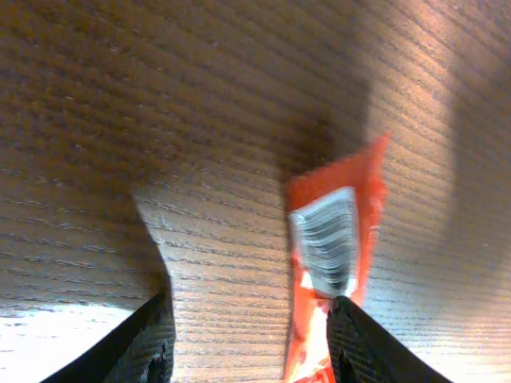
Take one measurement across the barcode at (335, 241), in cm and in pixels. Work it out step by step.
Actual size ≈ 1.9 cm
Opposite edges: (299, 247), (358, 239)
Apparent size = √((358 - 299)² + (247 - 239)²) = 60 px
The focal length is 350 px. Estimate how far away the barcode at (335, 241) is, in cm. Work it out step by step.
Distance = focal length × actual size / apparent size = 350 × 1.9 / 60 = 11.1 cm
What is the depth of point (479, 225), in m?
0.148
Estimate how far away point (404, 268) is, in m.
0.139
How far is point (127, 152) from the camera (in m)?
0.075
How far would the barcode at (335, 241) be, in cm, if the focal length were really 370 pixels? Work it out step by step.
Distance = focal length × actual size / apparent size = 370 × 1.9 / 60 = 11.7 cm
